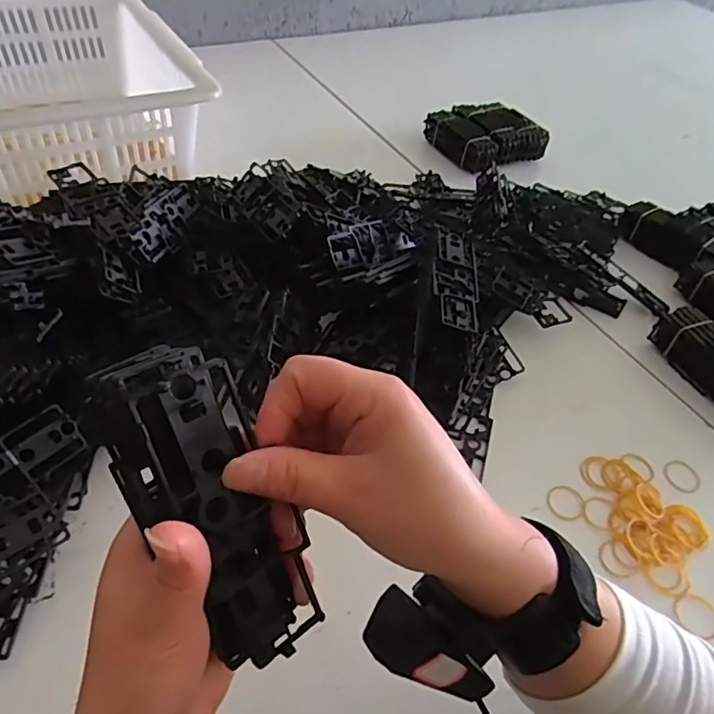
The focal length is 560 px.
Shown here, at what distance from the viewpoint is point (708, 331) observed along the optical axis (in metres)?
0.546

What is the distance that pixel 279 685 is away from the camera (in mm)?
359

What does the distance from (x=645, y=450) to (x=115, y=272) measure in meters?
0.513

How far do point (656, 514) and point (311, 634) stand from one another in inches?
11.20

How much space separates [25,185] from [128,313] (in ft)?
1.339

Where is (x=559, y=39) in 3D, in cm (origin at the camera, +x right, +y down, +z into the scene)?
(49.1, -77.0, 134.9)

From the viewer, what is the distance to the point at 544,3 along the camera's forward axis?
1436 millimetres

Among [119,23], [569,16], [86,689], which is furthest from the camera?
[569,16]

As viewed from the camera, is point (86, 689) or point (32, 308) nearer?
point (86, 689)

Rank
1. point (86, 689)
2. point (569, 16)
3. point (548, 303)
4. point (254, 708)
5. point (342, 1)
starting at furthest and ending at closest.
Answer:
point (569, 16), point (342, 1), point (548, 303), point (254, 708), point (86, 689)

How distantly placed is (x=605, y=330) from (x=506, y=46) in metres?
1.054

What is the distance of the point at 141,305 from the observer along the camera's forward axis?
476mm

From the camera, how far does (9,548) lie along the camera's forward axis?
0.350m

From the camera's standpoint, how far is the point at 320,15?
1.155m

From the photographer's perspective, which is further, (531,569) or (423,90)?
(423,90)

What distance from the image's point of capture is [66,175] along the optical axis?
52.2cm

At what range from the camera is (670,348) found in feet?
1.870

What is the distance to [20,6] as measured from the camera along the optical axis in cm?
76.9

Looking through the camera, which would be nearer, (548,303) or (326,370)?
(326,370)

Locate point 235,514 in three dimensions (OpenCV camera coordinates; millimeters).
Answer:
(-46, 60, 213)

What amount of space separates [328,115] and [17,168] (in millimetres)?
481

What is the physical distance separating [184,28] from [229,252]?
28.52 inches

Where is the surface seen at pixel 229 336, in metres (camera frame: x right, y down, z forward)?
(-0.110, -0.018, 0.480)
